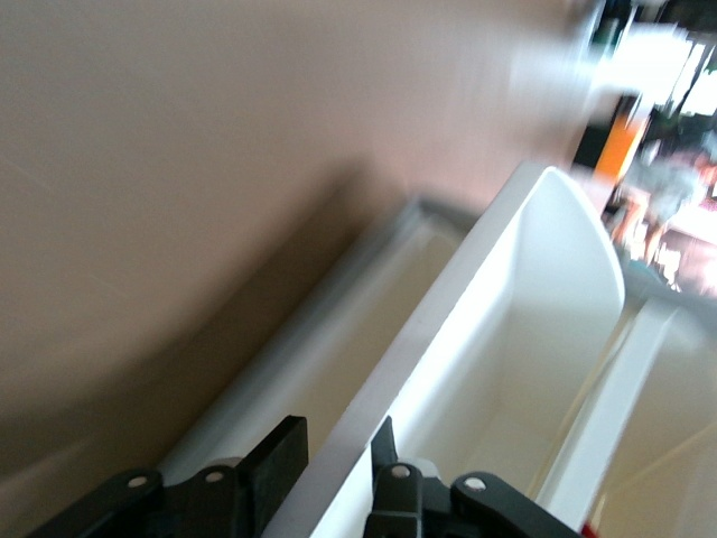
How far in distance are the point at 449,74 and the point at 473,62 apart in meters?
0.029

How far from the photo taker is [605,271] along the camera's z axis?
0.202 metres

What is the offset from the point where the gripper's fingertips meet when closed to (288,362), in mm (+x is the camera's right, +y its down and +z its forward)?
(-26, -18, 51)

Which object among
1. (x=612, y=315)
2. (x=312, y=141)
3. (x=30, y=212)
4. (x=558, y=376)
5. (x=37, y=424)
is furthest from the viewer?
(x=558, y=376)

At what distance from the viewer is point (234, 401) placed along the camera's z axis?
21.0 cm

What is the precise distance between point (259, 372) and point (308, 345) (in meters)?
0.028

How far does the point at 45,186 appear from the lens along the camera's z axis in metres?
0.115

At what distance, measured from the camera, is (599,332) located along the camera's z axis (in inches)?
8.94

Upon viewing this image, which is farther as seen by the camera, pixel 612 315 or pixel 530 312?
pixel 530 312

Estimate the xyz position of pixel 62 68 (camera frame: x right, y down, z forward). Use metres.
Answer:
(-0.074, -0.051, 0.107)

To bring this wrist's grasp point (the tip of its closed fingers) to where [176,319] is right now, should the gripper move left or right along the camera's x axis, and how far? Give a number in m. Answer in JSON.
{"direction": "left", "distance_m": 0.063}

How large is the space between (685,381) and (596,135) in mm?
498

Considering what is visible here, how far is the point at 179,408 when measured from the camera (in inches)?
7.63

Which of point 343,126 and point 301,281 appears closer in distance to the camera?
point 343,126

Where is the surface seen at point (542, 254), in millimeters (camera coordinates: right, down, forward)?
(89, -9, 214)

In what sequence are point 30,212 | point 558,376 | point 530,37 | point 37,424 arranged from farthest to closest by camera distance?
point 530,37 → point 558,376 → point 37,424 → point 30,212

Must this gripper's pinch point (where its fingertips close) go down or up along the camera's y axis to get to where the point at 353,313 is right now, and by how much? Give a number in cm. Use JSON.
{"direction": "up", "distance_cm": 4.2}

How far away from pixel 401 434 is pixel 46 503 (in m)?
0.143

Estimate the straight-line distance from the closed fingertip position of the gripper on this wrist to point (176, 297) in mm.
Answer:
81

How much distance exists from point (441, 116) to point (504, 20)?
0.261 ft

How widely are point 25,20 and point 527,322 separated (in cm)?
24.6

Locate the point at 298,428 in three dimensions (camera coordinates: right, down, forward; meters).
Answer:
(-0.022, 0.054, 0.152)

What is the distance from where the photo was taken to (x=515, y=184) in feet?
0.581

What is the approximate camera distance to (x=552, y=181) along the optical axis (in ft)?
0.596

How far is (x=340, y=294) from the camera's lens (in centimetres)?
23.3

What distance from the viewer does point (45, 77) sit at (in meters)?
0.105

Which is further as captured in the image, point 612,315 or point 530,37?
point 530,37
